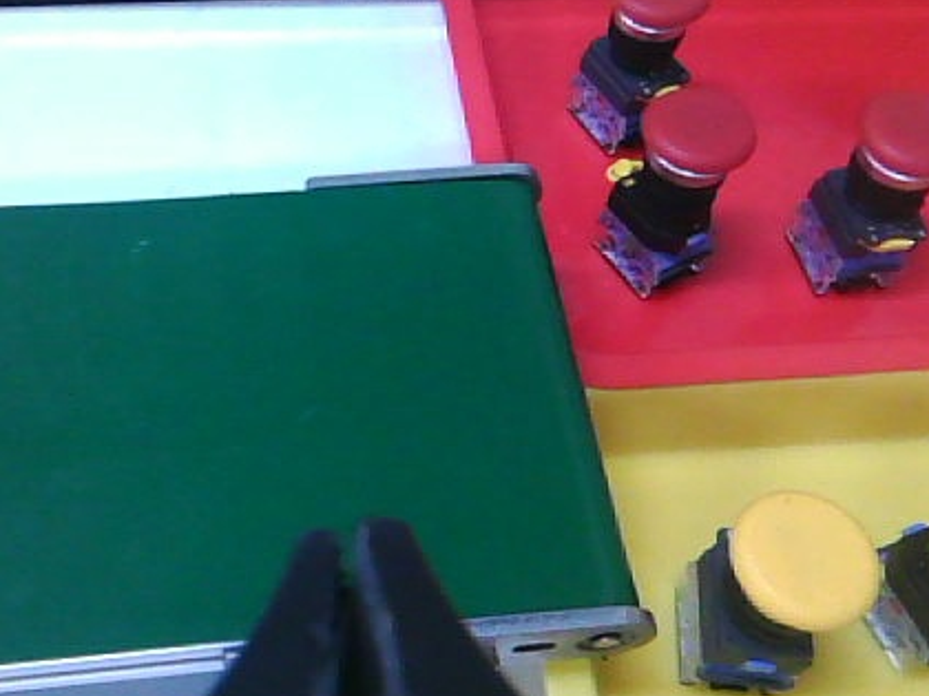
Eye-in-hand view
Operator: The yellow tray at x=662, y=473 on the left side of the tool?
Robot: no
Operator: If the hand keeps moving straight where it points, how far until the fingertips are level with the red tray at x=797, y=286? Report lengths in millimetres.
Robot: 305 millimetres
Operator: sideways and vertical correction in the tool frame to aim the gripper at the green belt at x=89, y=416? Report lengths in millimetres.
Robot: left: 77 millimetres and down: 66 millimetres
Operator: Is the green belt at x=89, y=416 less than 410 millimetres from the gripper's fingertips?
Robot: yes
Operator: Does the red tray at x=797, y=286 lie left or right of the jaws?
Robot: right
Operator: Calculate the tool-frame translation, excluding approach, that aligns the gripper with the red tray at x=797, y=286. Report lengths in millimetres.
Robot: right: 170 millimetres and down: 68 millimetres
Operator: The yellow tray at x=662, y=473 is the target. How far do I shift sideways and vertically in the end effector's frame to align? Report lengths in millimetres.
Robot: right: 106 millimetres and down: 115 millimetres
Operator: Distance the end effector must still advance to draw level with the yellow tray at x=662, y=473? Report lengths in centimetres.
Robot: 24.0 centimetres
